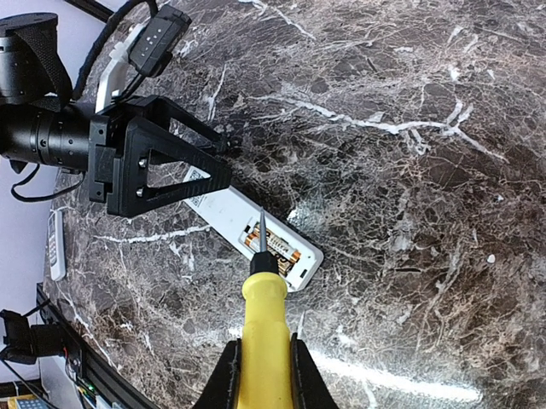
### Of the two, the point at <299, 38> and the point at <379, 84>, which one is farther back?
The point at <299, 38> is the farther one.

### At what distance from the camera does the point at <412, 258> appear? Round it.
About 18 centimetres from the camera.

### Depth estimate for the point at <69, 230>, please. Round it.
Roughly 45 centimetres from the viewpoint.

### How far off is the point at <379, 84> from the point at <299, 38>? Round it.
Estimated: 10 centimetres.

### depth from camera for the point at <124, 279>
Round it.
34 centimetres or so.

